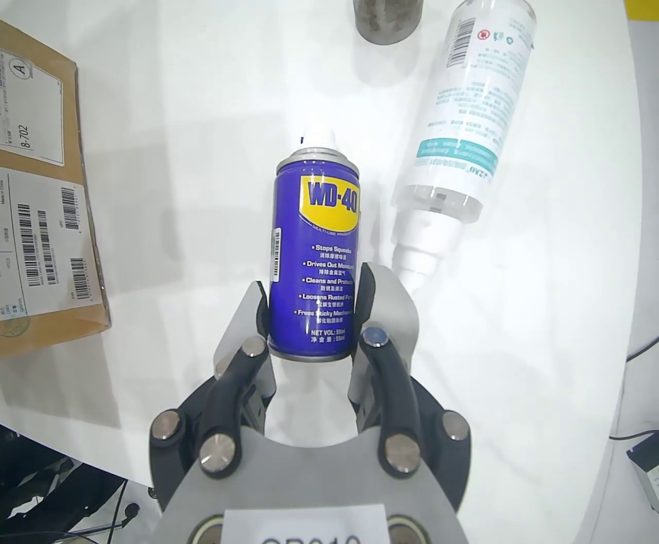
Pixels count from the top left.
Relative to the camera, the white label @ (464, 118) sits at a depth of 102 mm.
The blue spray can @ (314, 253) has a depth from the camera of 108 mm.
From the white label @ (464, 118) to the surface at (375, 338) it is 100 mm.
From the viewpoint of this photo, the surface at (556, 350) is 138 mm away.
